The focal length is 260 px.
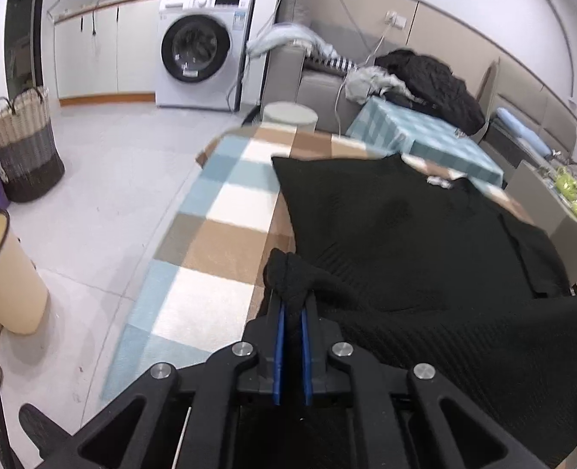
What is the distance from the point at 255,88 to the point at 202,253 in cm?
182.1

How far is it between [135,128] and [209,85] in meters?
0.61

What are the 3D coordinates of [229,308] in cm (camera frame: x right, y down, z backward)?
(-5.0, 6.3, -21.5)

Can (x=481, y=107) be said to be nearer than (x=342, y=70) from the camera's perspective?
No

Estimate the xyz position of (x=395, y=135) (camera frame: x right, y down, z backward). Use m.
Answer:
(0.438, -0.403, -0.964)

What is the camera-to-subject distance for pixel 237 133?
434 mm

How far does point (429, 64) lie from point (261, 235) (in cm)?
193.7

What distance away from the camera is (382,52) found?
1.74 m

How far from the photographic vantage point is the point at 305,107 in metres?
1.42

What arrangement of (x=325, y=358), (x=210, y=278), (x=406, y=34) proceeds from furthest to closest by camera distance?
(x=406, y=34)
(x=210, y=278)
(x=325, y=358)

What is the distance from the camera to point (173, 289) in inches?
8.48

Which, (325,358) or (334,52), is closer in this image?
(325,358)

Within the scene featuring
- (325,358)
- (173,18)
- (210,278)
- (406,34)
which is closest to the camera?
(325,358)

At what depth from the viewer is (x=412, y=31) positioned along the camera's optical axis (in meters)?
1.72

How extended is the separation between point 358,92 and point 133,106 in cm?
177.3

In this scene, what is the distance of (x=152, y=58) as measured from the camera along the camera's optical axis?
60.82 inches

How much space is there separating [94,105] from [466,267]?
2841 millimetres

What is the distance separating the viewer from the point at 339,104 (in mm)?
1436

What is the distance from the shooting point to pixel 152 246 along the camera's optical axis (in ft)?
2.79

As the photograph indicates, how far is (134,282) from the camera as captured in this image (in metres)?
0.73

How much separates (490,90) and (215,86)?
2.84 meters

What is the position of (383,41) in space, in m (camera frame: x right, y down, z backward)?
(0.844, -1.721, -1.777)

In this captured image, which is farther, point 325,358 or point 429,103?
point 429,103
